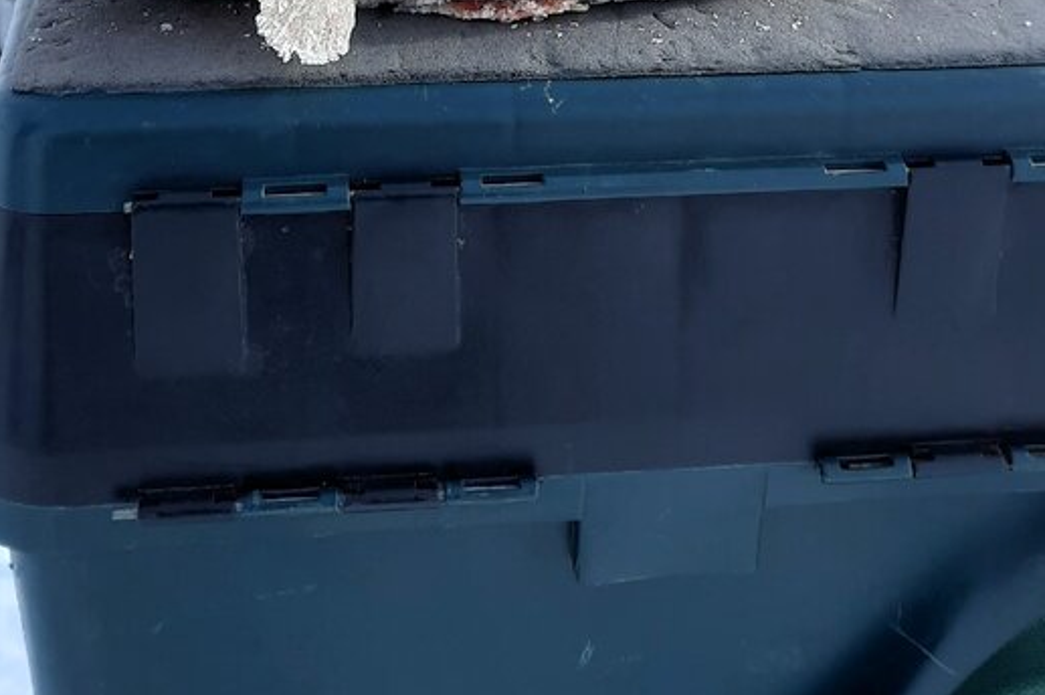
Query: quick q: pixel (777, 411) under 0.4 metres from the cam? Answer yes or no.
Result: no
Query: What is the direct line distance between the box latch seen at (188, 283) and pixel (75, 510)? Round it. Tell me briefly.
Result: The distance is about 0.08 metres.
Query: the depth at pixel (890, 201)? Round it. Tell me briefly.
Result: Its depth is about 0.86 metres.
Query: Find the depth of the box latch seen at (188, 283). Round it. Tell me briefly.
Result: Roughly 0.84 metres.
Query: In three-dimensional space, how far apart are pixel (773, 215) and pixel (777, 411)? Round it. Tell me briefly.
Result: ~0.06 metres
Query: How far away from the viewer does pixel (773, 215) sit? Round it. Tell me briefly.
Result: 0.86 metres.
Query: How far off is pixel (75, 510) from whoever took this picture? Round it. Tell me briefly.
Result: It's 0.86 metres away.
